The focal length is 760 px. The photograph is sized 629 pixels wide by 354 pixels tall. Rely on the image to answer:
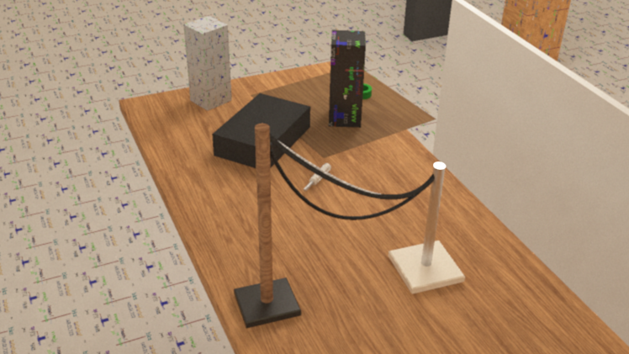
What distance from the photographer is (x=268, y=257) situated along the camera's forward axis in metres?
1.163

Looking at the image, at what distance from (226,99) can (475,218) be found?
0.665 meters

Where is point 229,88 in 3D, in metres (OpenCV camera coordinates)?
(-0.196, -0.205, 1.760)

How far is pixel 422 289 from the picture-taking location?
1.259 meters

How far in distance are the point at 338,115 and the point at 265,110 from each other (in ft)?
0.539

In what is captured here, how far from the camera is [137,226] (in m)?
2.690

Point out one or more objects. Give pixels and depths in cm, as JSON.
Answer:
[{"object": "box", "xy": [346, 78], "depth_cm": 162.2}]

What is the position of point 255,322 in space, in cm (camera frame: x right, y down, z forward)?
(-9.3, 22.8, 118.8)

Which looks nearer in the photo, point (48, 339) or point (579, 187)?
point (579, 187)

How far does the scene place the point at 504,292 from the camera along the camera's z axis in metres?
1.266

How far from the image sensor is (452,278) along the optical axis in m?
1.271

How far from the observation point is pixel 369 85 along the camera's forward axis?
181.6 centimetres

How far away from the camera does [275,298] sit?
1.227 metres

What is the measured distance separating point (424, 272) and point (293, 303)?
23.4 cm

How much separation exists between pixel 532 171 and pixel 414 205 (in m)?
0.543

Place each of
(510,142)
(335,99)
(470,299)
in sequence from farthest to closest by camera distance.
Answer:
(510,142), (335,99), (470,299)

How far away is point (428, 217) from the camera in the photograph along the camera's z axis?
123.8 cm

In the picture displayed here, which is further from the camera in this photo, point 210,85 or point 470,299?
point 210,85
